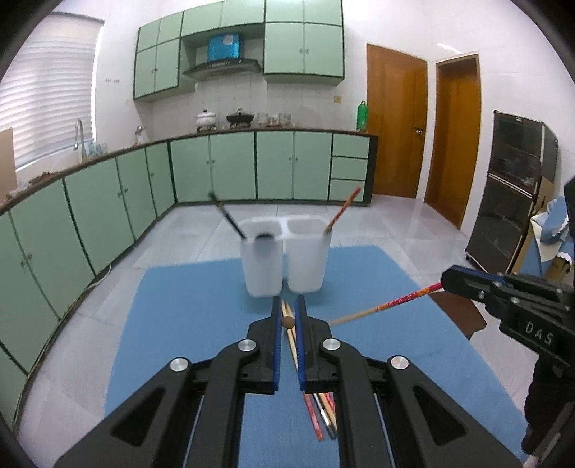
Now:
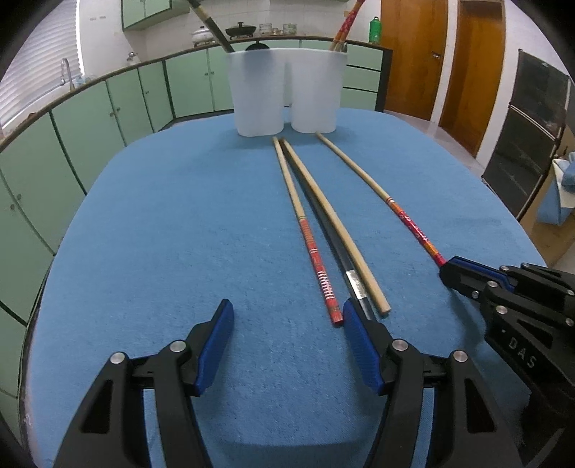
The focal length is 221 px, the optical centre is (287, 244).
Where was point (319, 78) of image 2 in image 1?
[310, 257]
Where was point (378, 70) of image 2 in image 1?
[365, 158]
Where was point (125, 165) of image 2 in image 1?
[156, 303]
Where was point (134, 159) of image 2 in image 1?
[163, 298]
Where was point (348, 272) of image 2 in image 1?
[321, 410]
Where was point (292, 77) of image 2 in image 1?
[289, 256]
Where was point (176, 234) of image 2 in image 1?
hidden
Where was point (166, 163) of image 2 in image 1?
[196, 316]
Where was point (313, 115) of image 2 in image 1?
[305, 281]
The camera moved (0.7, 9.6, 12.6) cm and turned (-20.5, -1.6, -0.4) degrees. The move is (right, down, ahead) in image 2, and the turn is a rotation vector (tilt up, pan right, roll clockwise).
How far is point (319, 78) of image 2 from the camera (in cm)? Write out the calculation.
In image 1: (310, 257)
Lens distortion: too large to triangulate
Depth by eye ~ 20.9 cm
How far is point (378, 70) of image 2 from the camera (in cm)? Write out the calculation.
In image 1: (365, 158)
Lens distortion: too large to triangulate
Depth by eye ~ 138.5 cm
